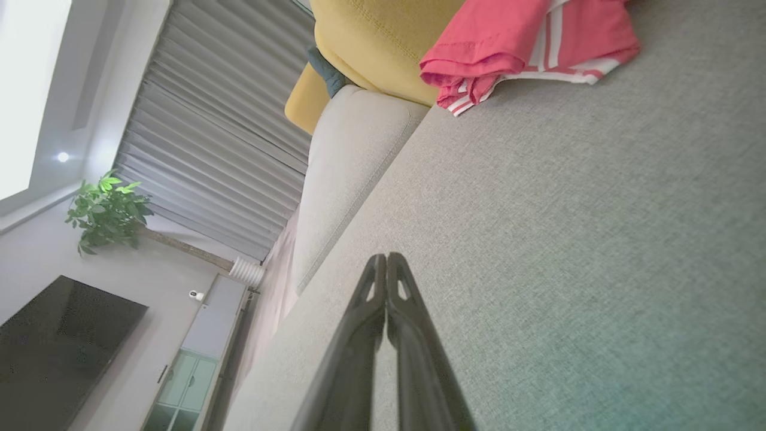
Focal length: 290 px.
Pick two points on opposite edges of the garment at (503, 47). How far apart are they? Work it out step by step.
True span ≈ 15.0 cm
Opposite edges: (420, 67), (629, 18)
Span in pixels = √((629 − 420)² + (67 − 18)²) = 215 px
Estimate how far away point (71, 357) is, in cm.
198.8
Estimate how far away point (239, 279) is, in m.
3.393
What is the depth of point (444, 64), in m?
0.233
